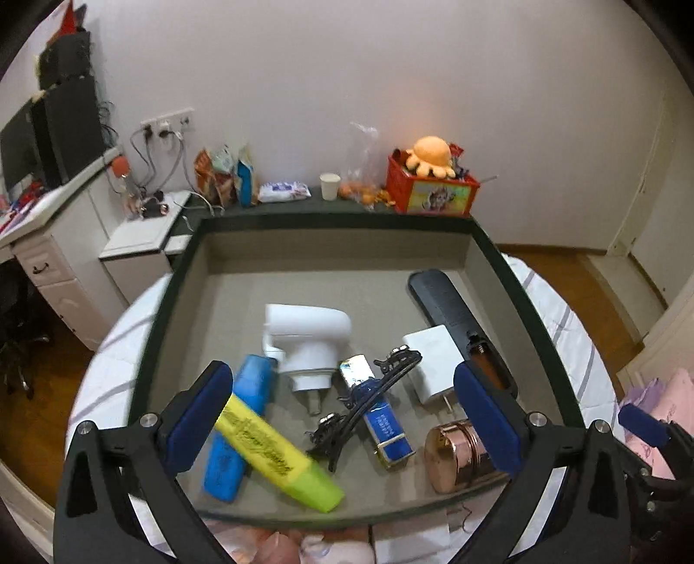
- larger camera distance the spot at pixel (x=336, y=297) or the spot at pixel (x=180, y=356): The spot at pixel (x=336, y=297)
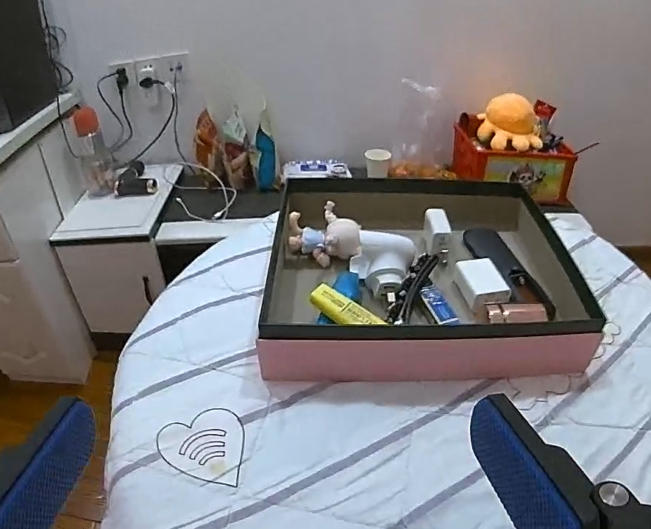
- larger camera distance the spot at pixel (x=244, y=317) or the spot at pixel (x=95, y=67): The spot at pixel (x=95, y=67)
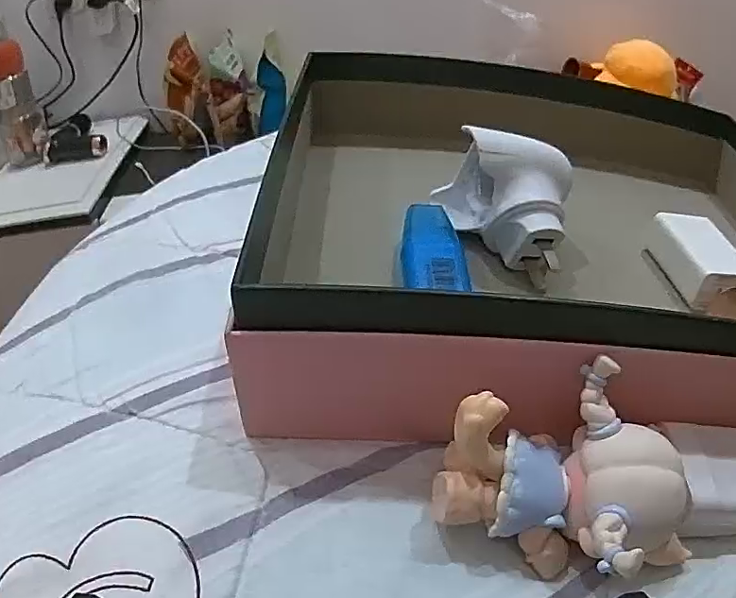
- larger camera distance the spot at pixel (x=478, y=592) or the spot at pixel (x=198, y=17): The spot at pixel (x=198, y=17)
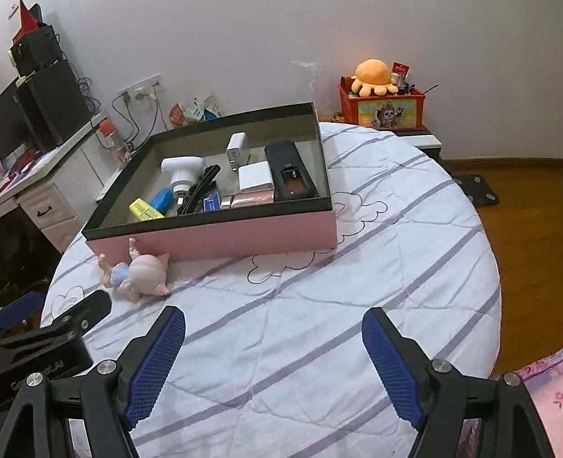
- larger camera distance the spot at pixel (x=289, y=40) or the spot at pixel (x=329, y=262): The spot at pixel (x=289, y=40)
